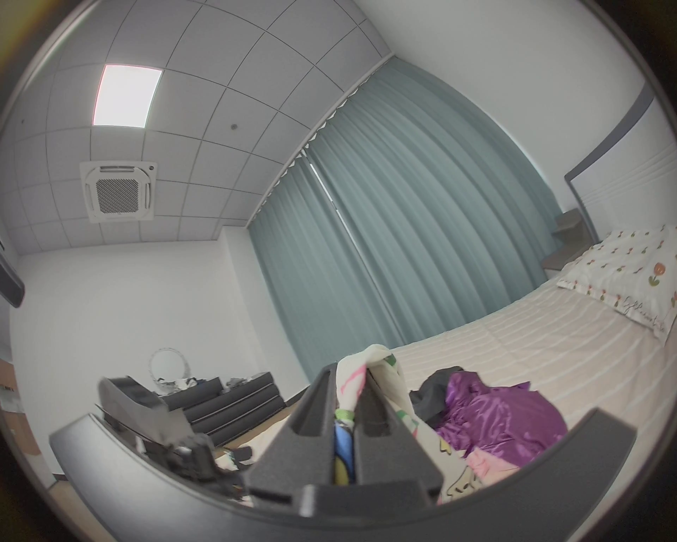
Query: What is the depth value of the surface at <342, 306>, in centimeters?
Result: about 193.8 centimeters
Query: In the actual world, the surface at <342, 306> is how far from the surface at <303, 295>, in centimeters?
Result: about 62.6 centimeters
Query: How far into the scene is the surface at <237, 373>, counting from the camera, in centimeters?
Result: about 216.5 centimeters
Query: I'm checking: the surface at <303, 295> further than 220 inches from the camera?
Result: nope
